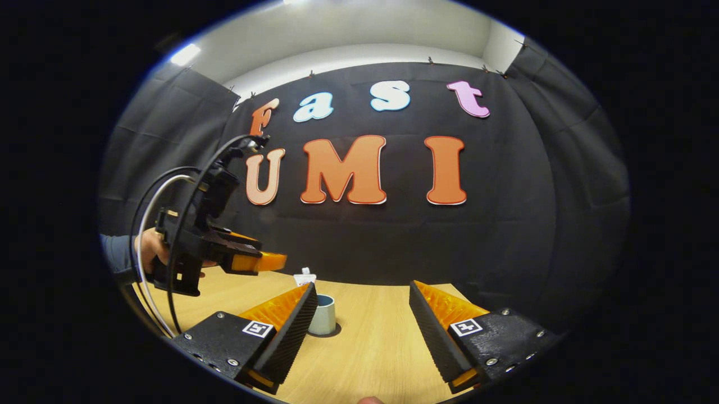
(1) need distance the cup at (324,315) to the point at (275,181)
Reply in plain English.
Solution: Roughly 0.698m in a straight line.
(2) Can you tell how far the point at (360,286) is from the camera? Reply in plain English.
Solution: Estimated at 0.639m.
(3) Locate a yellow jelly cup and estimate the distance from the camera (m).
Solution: I can't spot any yellow jelly cup.
